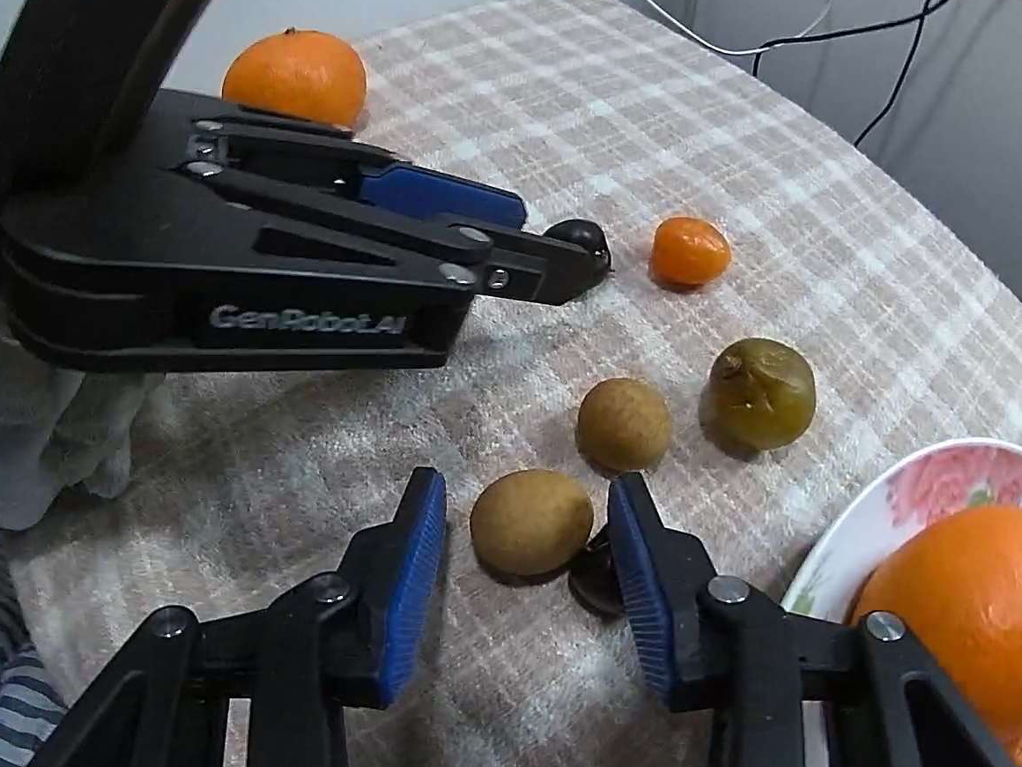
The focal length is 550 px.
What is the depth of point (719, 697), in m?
0.062
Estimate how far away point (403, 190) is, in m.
0.154
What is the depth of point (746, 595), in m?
0.075
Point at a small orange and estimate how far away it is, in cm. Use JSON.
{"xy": [690, 247], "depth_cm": 18.1}
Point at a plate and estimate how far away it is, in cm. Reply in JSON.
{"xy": [944, 478], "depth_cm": 11.9}
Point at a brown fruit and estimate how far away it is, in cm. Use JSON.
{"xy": [533, 517], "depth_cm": 12.2}
